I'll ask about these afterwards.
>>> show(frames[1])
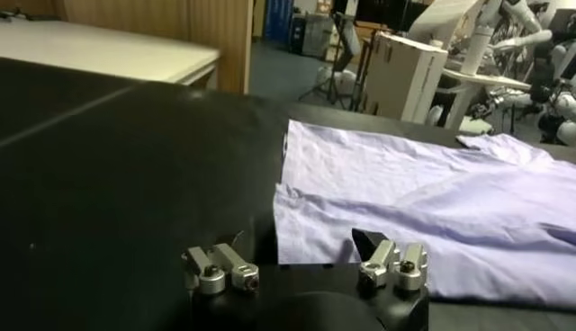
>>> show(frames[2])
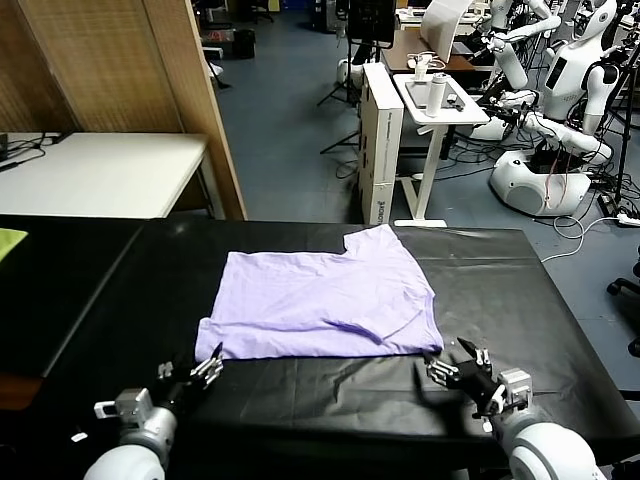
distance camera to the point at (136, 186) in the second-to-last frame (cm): 30.3
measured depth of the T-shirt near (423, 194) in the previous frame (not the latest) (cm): 35.2
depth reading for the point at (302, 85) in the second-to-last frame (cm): 400.3
